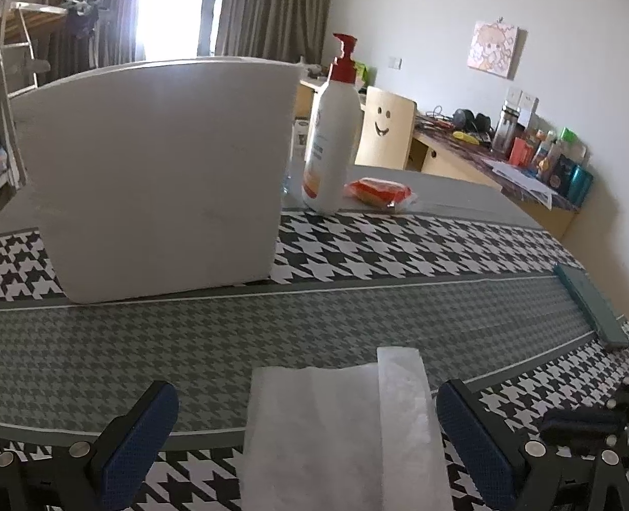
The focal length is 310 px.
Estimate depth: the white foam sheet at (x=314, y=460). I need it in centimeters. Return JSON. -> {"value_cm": 13.5}
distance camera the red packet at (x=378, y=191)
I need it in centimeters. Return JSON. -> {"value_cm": 37.8}
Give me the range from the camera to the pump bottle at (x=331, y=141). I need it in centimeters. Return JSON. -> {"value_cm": 29.8}
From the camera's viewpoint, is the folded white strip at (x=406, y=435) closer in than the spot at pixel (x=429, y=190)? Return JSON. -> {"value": true}
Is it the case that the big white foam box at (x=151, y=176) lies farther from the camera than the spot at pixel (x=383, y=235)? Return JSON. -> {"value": false}
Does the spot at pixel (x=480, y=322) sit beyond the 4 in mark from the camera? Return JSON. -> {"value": true}
